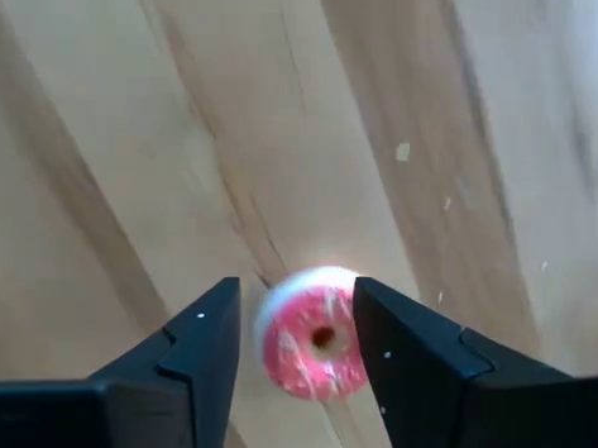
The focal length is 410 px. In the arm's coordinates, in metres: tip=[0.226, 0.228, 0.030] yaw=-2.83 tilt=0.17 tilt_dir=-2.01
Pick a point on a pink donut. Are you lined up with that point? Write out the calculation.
Pink donut: at (315, 336)
Going straight down, the gripper lands at: (282, 251)
Offset right in the image ≈ 0.009 m
Offset up in the image ≈ -0.026 m
Image right, in the arm's axes = (cos(yaw), sin(yaw)) = (cos(-2.83), sin(-2.83)) = (-0.952, -0.307)
Image up, in the arm's axes = (-sin(yaw), cos(yaw)) = (0.307, -0.952)
Move = offset right × image right + offset up × image up = 0.009 × (-0.952, -0.307) + (-0.026) × (0.307, -0.952) = (-0.017, 0.022) m
New position = tip + move = (0.226, 0.228) + (-0.017, 0.022) = (0.209, 0.250) m
Length of the move = √((-0.017)² + 0.022²) = 0.028 m
Lined up (within 0.02 m)? 0.028 ≥ 0.02, so no
